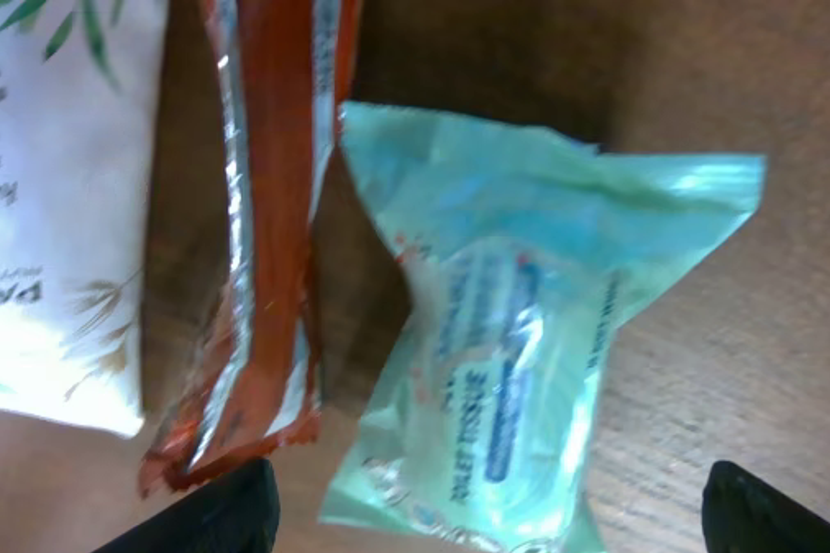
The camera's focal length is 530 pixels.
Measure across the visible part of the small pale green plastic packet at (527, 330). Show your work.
Physical size ≈ 9.6 cm
Edge pixels: (496, 552), (555, 133)
Size in the image = √((555 - 496)² + (552 - 133)²) = 423 px
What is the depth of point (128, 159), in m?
0.125
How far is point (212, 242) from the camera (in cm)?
15.1
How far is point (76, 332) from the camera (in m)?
0.139
